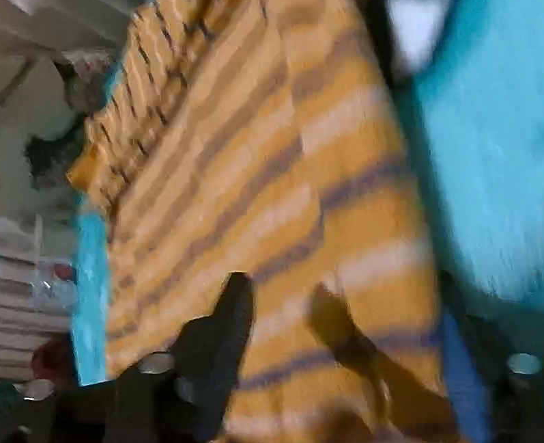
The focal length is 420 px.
Question: Order the spot at pixel <100, 240> and the spot at pixel <221, 388> by distance to the camera: which is closest?
Answer: The spot at pixel <221, 388>

Question: Order the spot at pixel <396, 215> and the spot at pixel <168, 410> by distance to the camera: which is closest?
Answer: The spot at pixel <168, 410>

Question: Order the spot at pixel <493, 340> and the spot at pixel <406, 192> by distance to the camera: which is closest?
Answer: The spot at pixel <493, 340>

Question: Could you estimate how far the spot at pixel <63, 139> is from the camera? [centimetres] Roughly is fine. Don't use digits.
Answer: Sixty-one centimetres

Question: Measure how far the spot at pixel <396, 215> and the spot at pixel <100, 240> are from each other. [centimetres] Roughly is fine. Don't use digits.
Answer: Fifty-three centimetres

